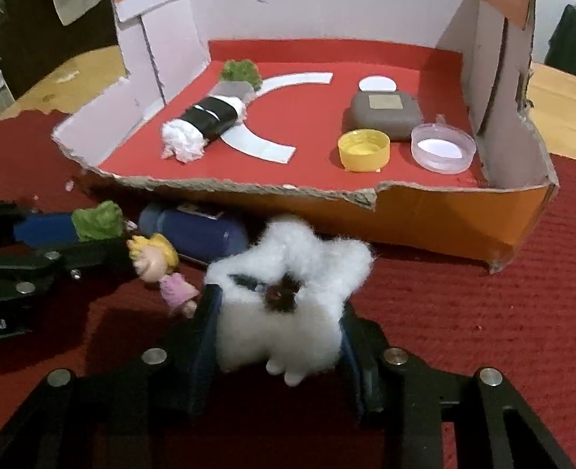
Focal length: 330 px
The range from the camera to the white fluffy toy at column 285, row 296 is 11.6 cm.
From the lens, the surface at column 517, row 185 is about 12.8 cm away.
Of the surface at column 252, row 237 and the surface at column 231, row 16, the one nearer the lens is the surface at column 252, row 237.
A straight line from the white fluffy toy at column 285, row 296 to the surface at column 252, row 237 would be 4.3 cm long.
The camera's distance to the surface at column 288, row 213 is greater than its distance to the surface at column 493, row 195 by 3.5 cm.
